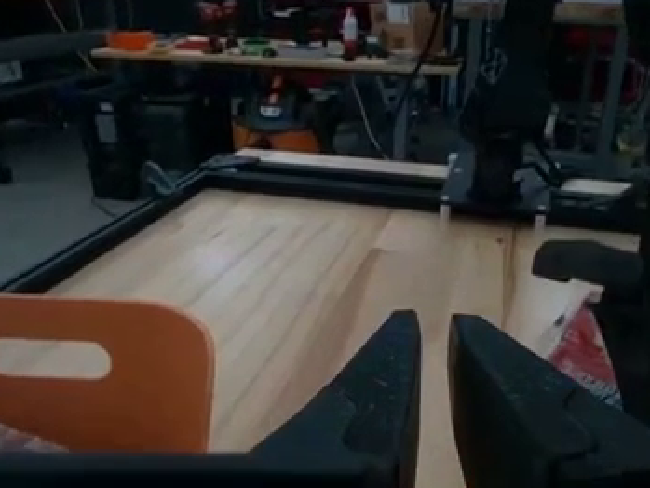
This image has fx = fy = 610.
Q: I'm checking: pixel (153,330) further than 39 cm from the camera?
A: No.
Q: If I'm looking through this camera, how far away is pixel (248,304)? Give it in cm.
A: I'd say 52.8 cm.
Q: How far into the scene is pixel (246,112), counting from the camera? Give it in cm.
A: 306.3 cm or so.
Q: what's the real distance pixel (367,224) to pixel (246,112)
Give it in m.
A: ~2.500 m
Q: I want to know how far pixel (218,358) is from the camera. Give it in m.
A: I'd estimate 0.457 m.
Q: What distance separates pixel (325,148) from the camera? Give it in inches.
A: Estimated at 119.8 in.
